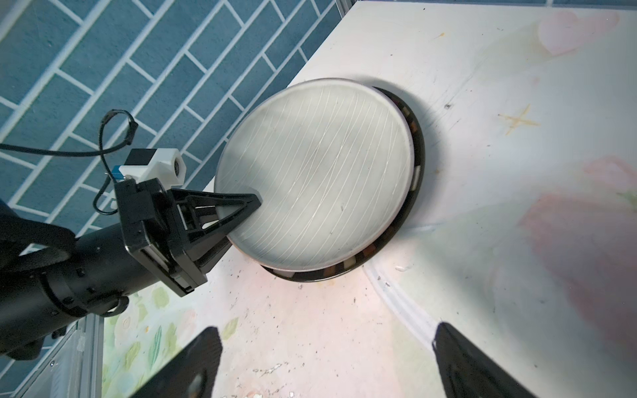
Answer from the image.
to line up with the gripper, the dark-rimmed plate at pixel (419, 144) should go in the frame to the left.
In this photo, the way the pale plate at pixel (317, 172) must go, left or right, to reach the dark-rimmed plate at pixel (419, 144) is right.
